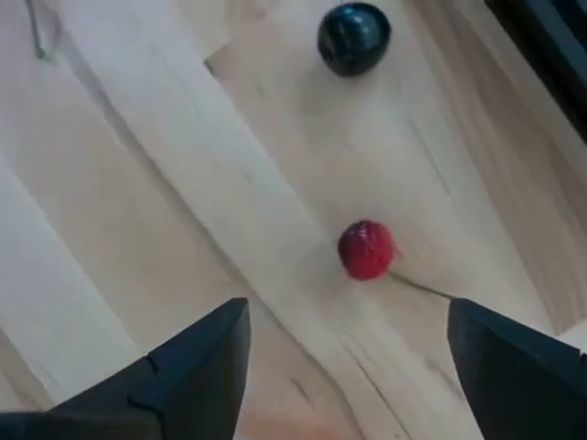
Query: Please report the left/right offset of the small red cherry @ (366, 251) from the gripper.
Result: 0.006 m right, roughly.
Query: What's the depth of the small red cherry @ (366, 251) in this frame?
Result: Close to 0.153 m.
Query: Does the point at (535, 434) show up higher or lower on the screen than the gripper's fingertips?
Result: The point at (535, 434) is lower in the camera image.
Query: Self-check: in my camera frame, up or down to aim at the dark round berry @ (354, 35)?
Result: I'd say up.
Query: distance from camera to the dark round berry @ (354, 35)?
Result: I'd say 0.146 m.
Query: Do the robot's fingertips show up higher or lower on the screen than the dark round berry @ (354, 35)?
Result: In the frame, the robot's fingertips appear lower than the dark round berry @ (354, 35).
